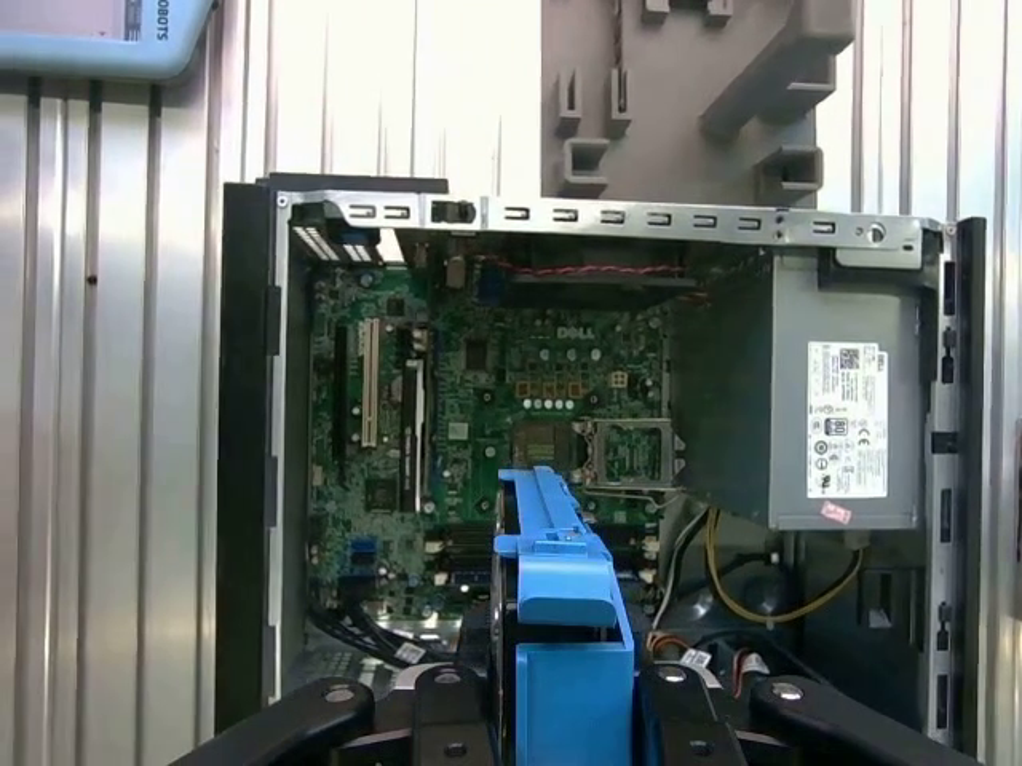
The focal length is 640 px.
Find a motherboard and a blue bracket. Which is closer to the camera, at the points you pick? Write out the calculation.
Motherboard: at (444, 386), depth ≈ 43.9 cm
Blue bracket: at (572, 685), depth ≈ 11.4 cm
Depths: 11.4 < 43.9
Answer: blue bracket
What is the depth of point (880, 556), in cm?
35.2
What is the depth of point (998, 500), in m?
0.494
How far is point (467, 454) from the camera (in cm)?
44.0
